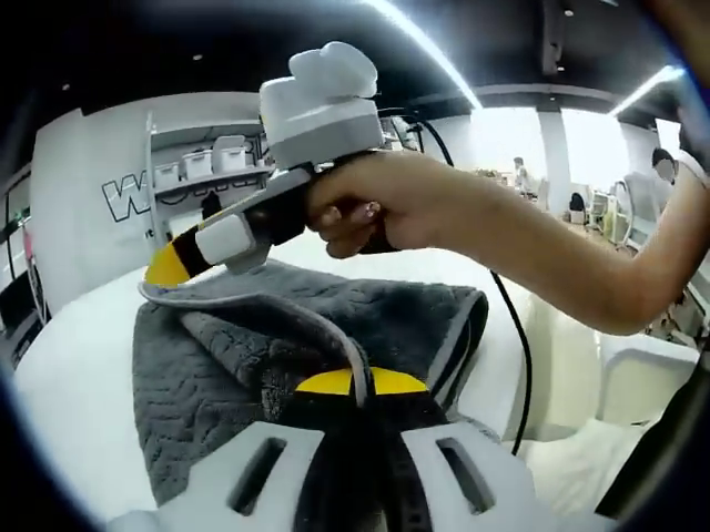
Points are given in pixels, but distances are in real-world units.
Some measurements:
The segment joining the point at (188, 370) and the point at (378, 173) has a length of 180mm.
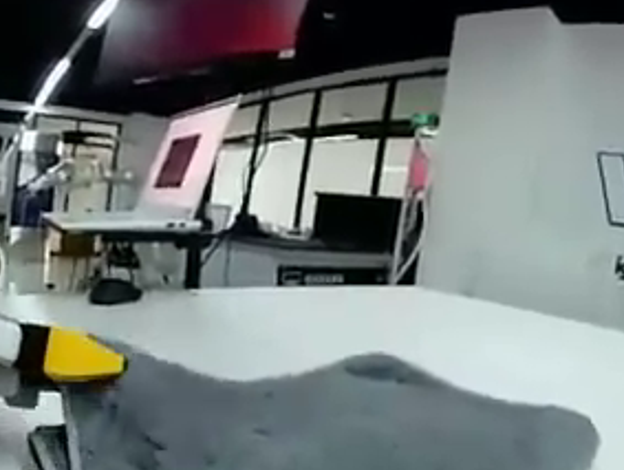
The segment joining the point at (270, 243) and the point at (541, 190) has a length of 1691mm.
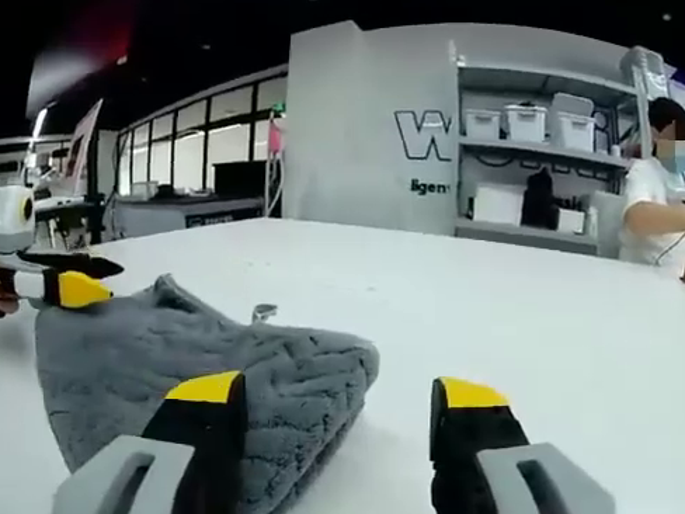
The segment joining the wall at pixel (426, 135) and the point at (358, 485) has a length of 2703mm.
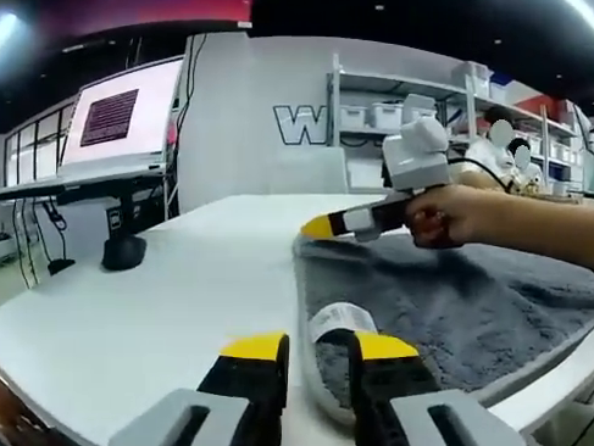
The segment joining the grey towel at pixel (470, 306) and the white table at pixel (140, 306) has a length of 283mm.
